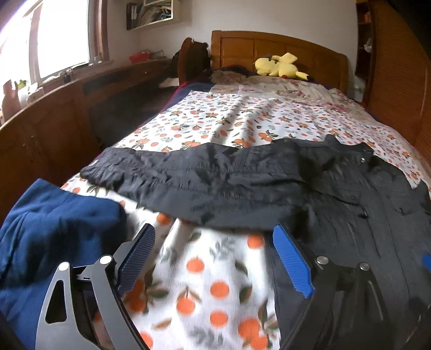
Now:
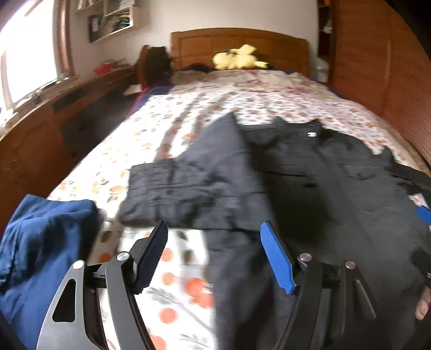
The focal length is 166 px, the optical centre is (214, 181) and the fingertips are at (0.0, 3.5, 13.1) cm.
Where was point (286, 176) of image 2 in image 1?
[343, 202]
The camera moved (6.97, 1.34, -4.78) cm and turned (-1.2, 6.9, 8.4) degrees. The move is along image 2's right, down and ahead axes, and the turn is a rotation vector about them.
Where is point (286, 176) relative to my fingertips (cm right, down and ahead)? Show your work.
Match in image 1: (343, 202)
Lens distortion: too large to triangulate
Depth by eye ~ 30.5 cm
Right of the camera ~ 14.2 cm
Down from the camera ~ -0.9 cm
From the fingertips = (right, down, depth) - fingertips = (14.2, -0.9, 30.5) - (0.0, 3.5, 13.1) = (14.2, -4.4, 17.4) cm
Between the fingers? no
